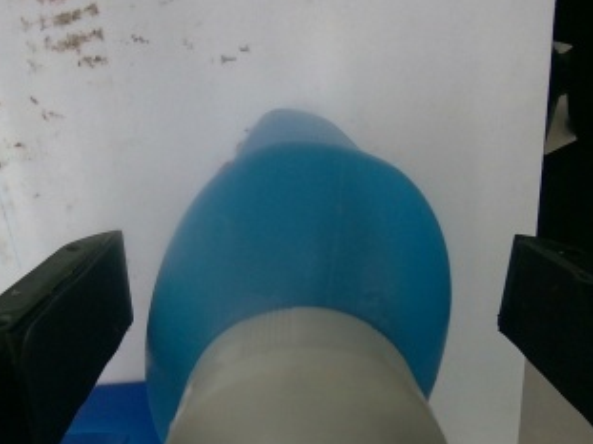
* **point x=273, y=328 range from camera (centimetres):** 5.5
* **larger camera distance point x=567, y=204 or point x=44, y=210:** point x=567, y=204
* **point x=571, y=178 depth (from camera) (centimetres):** 38.8
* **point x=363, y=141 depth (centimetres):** 22.6
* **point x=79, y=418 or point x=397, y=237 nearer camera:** point x=397, y=237
